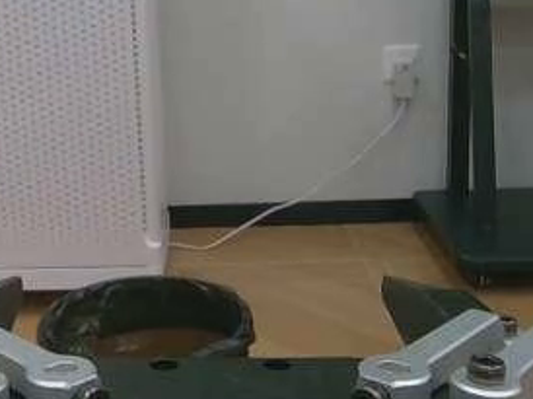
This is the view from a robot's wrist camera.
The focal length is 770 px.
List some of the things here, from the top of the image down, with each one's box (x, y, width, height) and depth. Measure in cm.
- white power plug: [383, 45, 37, 56]; 178.8 cm
- black round basket: [37, 276, 218, 82]; 95.3 cm

